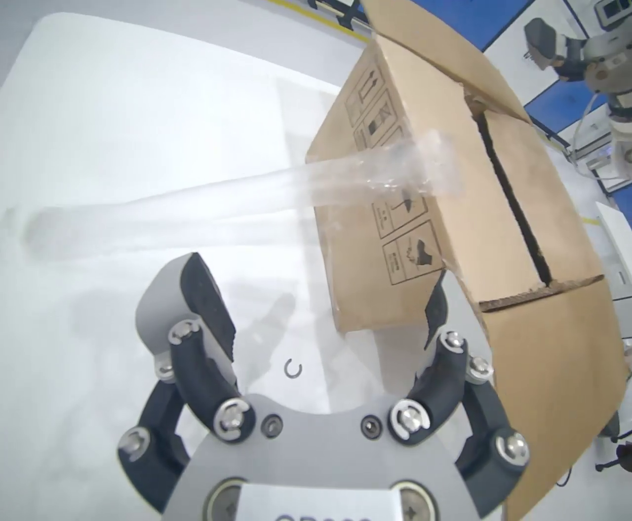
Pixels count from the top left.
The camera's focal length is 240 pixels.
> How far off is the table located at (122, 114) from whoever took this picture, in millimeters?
234 mm
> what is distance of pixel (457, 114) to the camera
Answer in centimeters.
20.6 cm
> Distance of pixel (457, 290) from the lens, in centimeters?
10.7 cm
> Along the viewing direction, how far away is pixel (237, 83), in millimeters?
314 mm
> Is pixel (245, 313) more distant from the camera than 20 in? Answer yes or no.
no
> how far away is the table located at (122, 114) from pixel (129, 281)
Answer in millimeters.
183 mm
